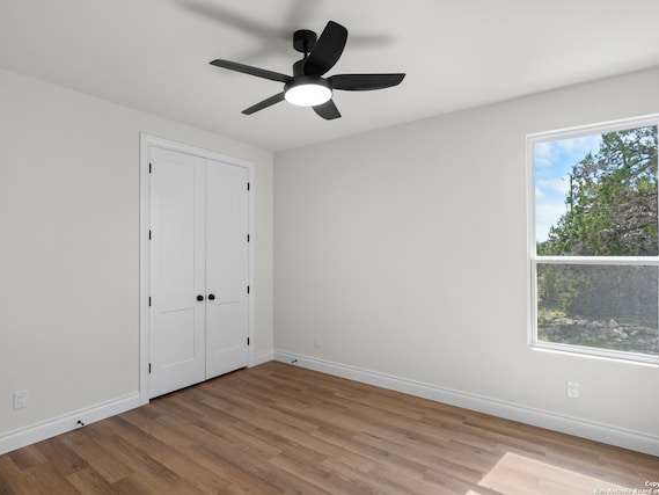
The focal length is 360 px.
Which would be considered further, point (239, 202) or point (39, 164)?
point (239, 202)

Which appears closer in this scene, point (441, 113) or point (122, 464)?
point (122, 464)

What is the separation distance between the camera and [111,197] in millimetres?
3133

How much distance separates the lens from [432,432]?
9.24 ft

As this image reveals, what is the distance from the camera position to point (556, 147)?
299cm

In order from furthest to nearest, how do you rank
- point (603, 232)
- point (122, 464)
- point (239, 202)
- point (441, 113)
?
point (239, 202) → point (441, 113) → point (603, 232) → point (122, 464)

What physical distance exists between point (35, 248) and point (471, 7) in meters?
3.31

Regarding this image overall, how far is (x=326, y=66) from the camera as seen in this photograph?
1.99 m

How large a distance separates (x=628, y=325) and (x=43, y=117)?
4.64 metres

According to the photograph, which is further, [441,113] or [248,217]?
[248,217]

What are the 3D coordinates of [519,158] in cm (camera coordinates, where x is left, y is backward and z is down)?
(-159, -306, -75)

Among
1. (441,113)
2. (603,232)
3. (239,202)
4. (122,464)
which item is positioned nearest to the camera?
(122,464)

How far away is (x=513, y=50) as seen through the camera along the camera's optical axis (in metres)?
2.35

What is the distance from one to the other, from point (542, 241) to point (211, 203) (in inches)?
127

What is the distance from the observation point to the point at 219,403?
3.33 meters

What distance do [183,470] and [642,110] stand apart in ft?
13.1

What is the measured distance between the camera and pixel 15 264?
2580 millimetres

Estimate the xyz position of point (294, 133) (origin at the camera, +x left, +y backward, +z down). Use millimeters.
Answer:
(387, -3993, -1254)

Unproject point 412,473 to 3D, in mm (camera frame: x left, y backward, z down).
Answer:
(-526, -2305, 1430)

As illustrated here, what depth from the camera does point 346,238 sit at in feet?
13.5

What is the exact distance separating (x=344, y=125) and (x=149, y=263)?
2.35 meters

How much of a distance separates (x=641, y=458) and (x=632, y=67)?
8.79 ft

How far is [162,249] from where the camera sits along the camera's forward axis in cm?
350
